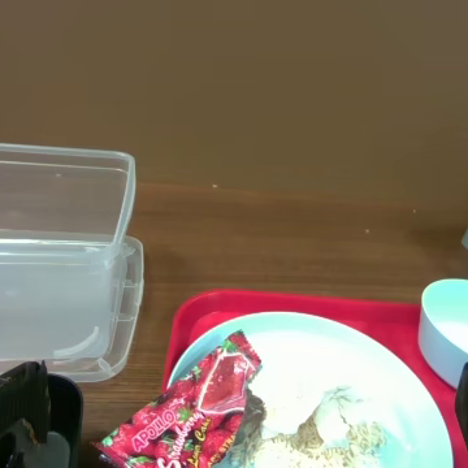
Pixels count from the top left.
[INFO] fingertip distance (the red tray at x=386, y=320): 324 mm
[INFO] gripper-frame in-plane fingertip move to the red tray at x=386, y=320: 123 mm to the right, 171 mm down
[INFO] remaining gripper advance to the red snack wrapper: 93 mm
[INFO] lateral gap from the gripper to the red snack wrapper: 42 mm to the left
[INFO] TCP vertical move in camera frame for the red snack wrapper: down
